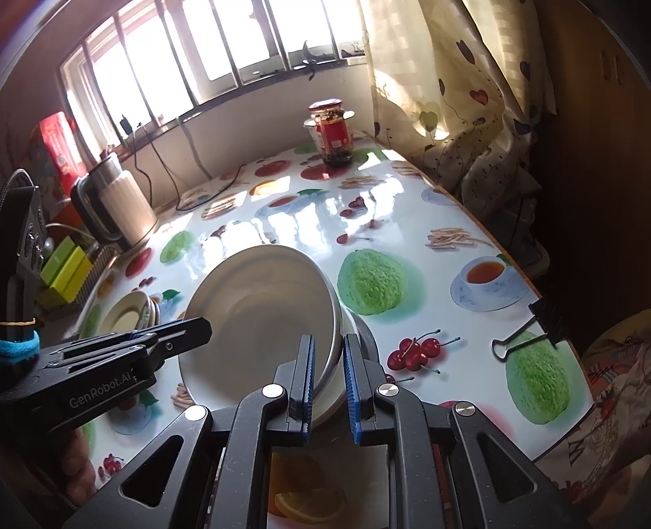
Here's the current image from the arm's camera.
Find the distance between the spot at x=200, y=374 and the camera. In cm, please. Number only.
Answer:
14.0
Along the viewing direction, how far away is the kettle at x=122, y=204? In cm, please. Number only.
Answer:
41.0
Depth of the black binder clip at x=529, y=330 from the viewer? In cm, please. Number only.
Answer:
17.4
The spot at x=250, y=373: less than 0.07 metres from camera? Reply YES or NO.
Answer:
NO
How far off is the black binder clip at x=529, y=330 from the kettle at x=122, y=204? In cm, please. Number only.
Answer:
72.4
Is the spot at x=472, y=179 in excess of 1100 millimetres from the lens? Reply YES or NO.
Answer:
NO
